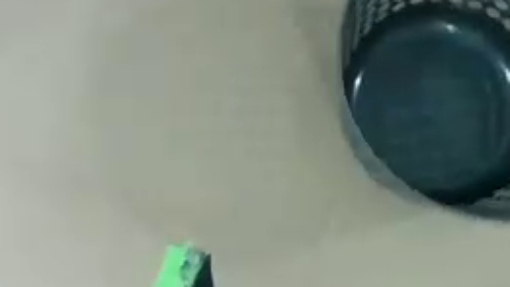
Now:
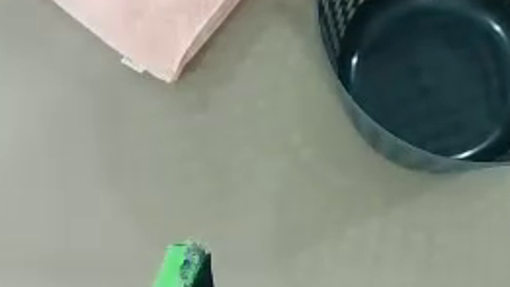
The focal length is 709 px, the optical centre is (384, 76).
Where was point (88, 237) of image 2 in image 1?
[68, 201]
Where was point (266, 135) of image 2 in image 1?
[262, 134]
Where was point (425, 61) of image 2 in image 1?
[430, 90]
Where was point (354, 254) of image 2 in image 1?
[326, 266]
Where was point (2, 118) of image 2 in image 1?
[2, 66]
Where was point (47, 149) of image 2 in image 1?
[42, 106]
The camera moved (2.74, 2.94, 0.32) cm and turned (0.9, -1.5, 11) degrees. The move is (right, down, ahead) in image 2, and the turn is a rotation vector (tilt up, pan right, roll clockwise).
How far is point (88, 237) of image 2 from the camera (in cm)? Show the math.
In image 1: (68, 201)
Lens distortion: too large to triangulate
Estimated depth ~ 63.0 cm
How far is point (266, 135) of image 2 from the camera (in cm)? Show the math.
In image 1: (262, 134)
Lens distortion: small
Without the rotation = (262, 134) rotated by (-0.9, 1.5, -11) degrees = (295, 165)
Parallax in y = 165 - 135 = 30 px
Pixels from centre = 165 - 76 = 89 px
Depth = (focal length * move down - pixels from centre * move ahead) / parallax = (709 * 2.94 - 89 * 0.32) / 30 = (2084.46 - 28.48) / 30 = 2055.98 / 30 = 68.5 cm
